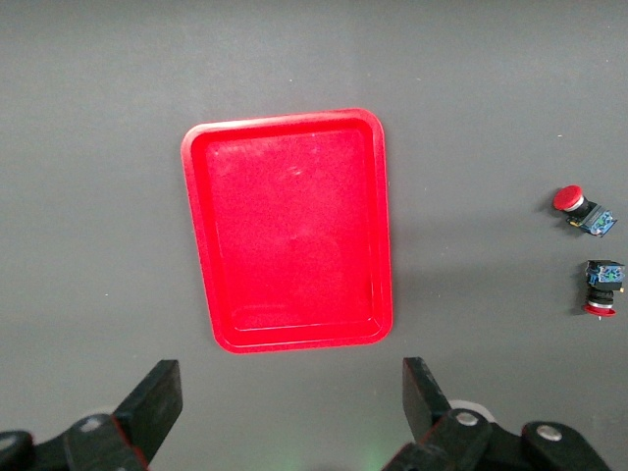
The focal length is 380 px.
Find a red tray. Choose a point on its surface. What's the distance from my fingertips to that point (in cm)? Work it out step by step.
Where the fingertips would meet: at (293, 383), depth: about 16.4 cm
Red tray: at (287, 190), depth: about 53.0 cm
Forward = object depth - fingertip depth = 53.0 - 16.4 = 36.6 cm
Right of the fingertips: about -3.1 cm
Down from the fingertips: about -13.0 cm
Distance = sqrt(forward^2 + right^2 + down^2) = sqrt(36.6^2 + (-3.1)^2 + (-13.0)^2) = 39.0 cm
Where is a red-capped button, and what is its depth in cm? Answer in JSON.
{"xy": [570, 195], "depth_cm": 50.9}
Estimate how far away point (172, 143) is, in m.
0.52
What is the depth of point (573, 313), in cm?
57.9
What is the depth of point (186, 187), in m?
0.53
